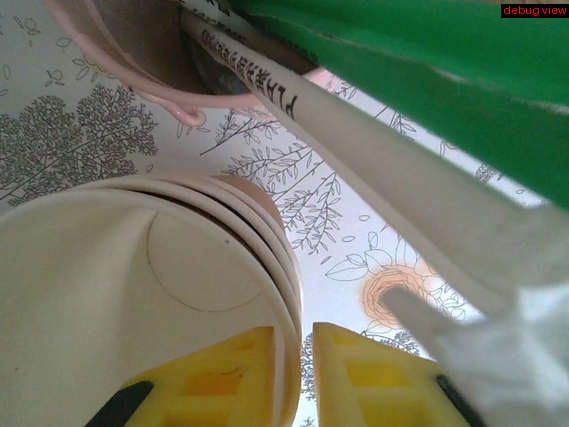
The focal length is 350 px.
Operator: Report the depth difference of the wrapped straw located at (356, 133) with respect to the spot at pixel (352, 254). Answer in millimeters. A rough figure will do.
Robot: Approx. -161 millimeters.
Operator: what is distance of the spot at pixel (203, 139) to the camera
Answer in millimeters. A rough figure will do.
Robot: Approx. 199 millimeters.
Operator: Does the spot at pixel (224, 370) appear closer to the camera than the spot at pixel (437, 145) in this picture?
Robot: Yep.
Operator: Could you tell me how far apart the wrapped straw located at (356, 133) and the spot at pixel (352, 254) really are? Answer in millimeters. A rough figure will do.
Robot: Approx. 168 millimeters.
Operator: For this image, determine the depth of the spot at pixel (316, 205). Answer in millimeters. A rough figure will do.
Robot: Approx. 205 millimeters.
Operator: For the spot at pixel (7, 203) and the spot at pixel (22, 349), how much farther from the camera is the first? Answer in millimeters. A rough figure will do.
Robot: Approx. 118 millimeters.
